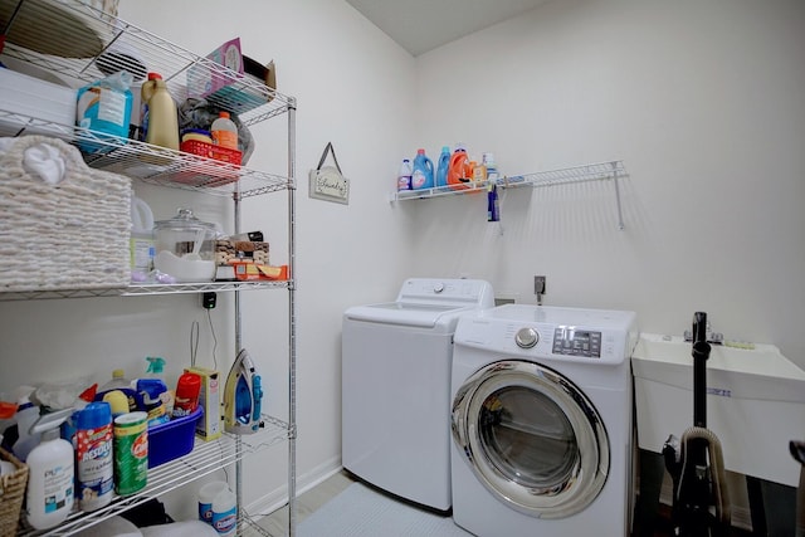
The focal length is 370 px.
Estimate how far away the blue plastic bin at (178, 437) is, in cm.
112.5
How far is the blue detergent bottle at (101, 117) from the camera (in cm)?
91.8
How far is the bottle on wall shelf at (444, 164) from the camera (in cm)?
242.0
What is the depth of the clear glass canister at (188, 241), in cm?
122.4
